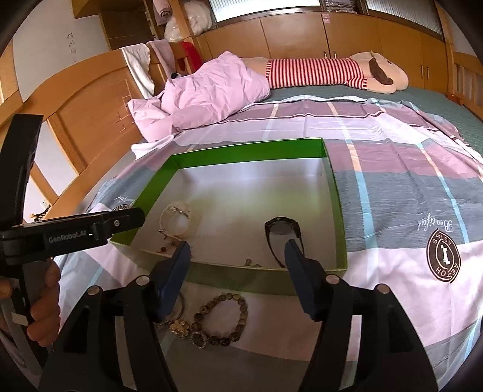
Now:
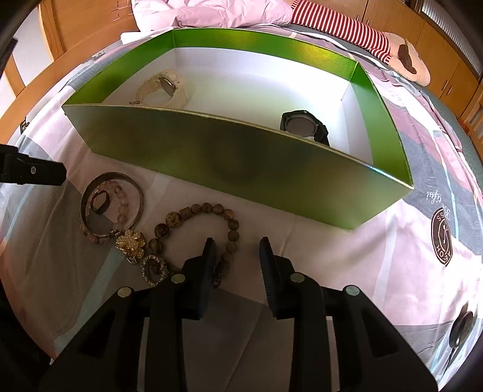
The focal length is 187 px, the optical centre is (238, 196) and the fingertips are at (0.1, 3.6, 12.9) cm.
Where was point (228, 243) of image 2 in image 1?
[241, 314]
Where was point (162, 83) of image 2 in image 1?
[177, 210]
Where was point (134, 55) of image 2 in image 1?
[150, 189]
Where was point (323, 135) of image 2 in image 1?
[297, 230]
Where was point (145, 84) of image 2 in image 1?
[165, 212]
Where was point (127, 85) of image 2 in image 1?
[151, 215]
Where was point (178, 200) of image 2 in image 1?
[205, 297]
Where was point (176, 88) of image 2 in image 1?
[188, 217]
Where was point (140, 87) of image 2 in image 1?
[162, 215]
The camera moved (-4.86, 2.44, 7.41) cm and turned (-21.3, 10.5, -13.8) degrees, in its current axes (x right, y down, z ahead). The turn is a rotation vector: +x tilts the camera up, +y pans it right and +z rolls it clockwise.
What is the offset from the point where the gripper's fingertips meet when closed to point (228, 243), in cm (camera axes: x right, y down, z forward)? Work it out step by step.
Match in image 1: (241, 314)
Lens distortion: too large to triangulate
Depth by eye ≈ 12.3 cm
Right of the camera = (x − centre x) × depth ÷ focal length = (228 − 238) × 12.3 ÷ 187 = -0.7 cm
Down from the camera = (y − centre y) × depth ÷ focal length = (243 − 196) × 12.3 ÷ 187 = 3.1 cm
From the fingertips = (right, down, depth) − fingertips = (-0.7, 3.1, 12.3) − (0.1, 3.6, 12.9) = (-0.8, -0.5, -0.6) cm
Is that point where the fingertips would close? yes
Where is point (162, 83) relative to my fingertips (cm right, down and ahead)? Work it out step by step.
Match in image 1: (177, 210)
Lens distortion: too large to triangulate
Depth by eye ≈ 17.3 cm
Right of the camera ≈ -8.7 cm
Down from the camera ≈ -13.1 cm
From the fingertips = (right, down, depth) − fingertips = (-8.7, -13.1, 17.3) − (0.1, 3.6, 12.9) = (-8.8, -16.7, 4.4) cm
Is that point where the fingertips would close? no
